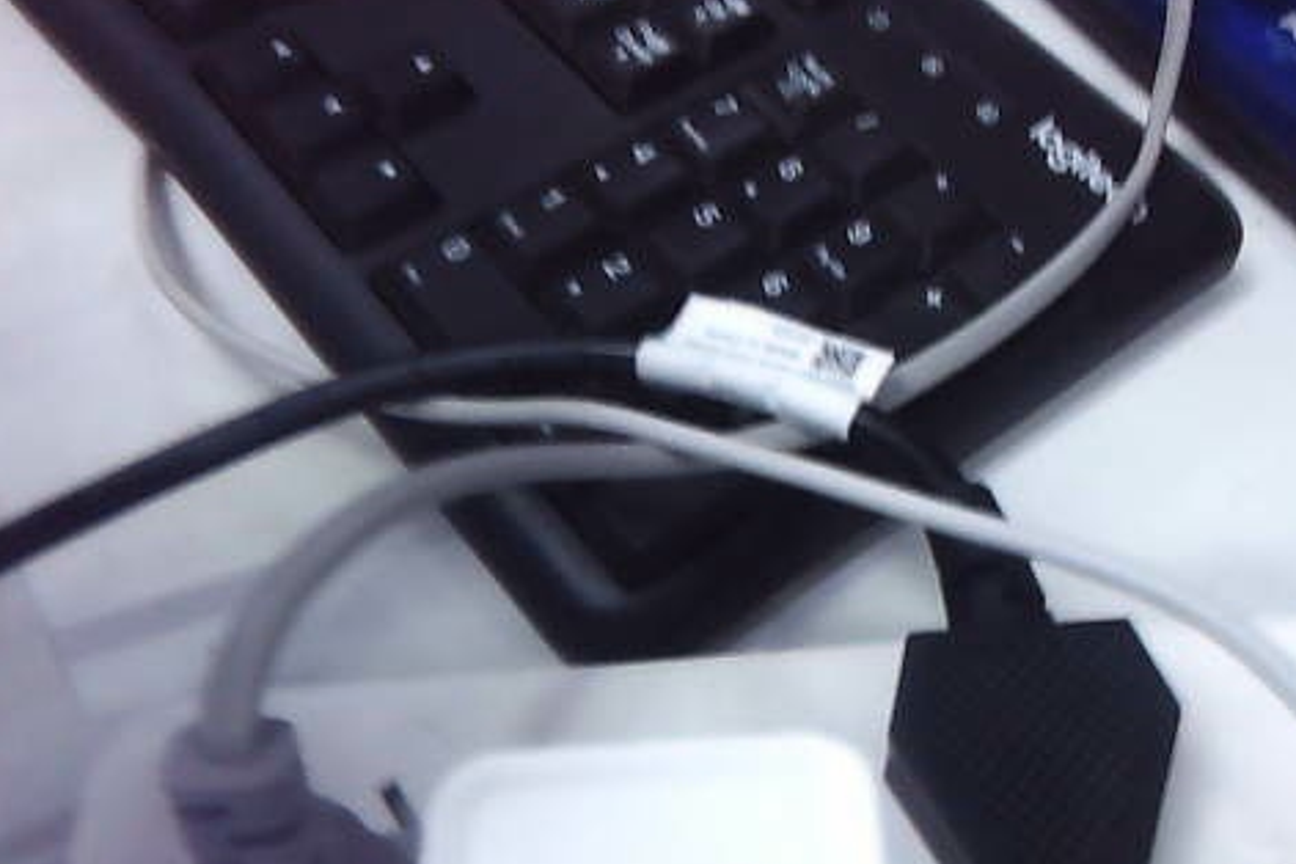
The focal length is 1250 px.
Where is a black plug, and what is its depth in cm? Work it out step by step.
Pixel: (1033, 727)
Edge pixels: (890, 747), (1160, 803)
Size in the image = √((1160 − 890)² + (803 − 747)²) = 276 px
Physical size ≈ 3.1 cm
Distance = focal length × physical size ÷ size in the image = 1250 × 3.1 ÷ 276 = 14.0 cm
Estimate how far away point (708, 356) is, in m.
0.193
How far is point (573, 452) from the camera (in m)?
0.185
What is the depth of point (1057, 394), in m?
0.225
